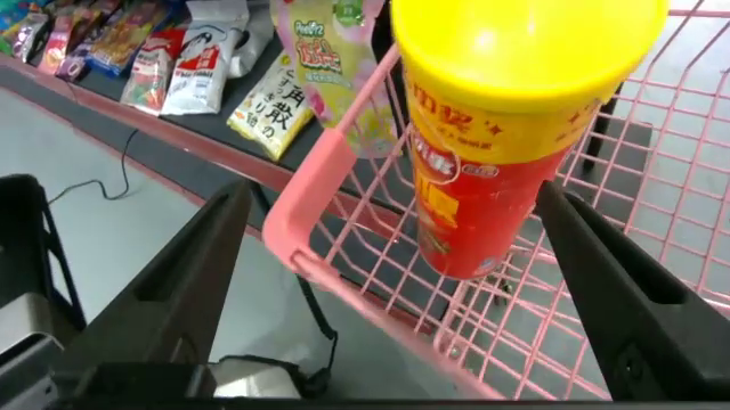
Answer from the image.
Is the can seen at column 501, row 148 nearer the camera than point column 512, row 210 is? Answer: Yes
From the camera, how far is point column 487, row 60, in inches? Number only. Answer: 3.5
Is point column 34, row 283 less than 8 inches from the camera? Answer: No
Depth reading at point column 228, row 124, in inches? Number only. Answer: 22.6
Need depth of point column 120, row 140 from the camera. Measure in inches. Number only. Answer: 52.3
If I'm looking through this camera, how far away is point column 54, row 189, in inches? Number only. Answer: 58.2
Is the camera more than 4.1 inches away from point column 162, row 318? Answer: No
